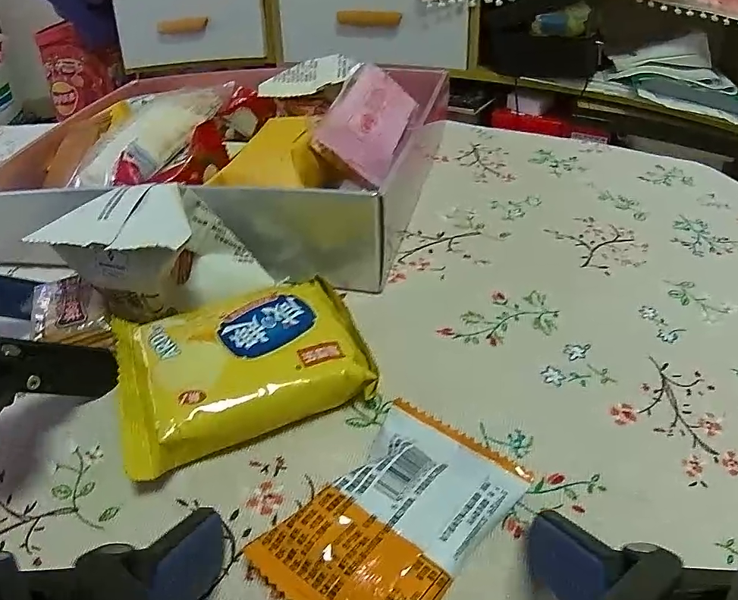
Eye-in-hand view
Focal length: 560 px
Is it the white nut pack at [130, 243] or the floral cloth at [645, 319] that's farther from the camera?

the floral cloth

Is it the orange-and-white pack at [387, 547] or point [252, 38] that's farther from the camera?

point [252, 38]

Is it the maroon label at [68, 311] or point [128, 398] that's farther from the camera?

the maroon label at [68, 311]

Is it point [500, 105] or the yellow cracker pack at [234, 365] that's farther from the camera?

point [500, 105]

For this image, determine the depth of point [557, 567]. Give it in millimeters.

about 111 millimeters

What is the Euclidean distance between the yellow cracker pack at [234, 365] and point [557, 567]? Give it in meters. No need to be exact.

about 0.11 meters

